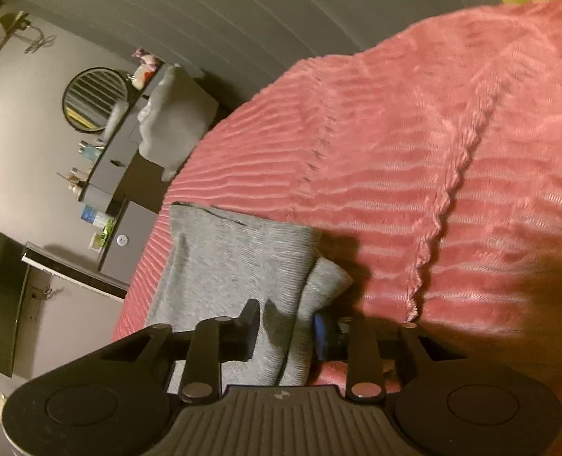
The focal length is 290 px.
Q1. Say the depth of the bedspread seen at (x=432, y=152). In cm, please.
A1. approximately 14.7 cm

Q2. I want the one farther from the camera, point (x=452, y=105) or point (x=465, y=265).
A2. point (x=452, y=105)

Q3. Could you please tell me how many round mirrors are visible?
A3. One round mirror.

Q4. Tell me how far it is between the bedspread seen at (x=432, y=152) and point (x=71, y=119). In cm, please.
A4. approximately 211.0 cm

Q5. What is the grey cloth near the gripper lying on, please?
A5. On the red ribbed bedspread.

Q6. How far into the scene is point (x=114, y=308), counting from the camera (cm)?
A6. approximately 176.4 cm

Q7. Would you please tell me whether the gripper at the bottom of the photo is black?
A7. Yes, the gripper is black.

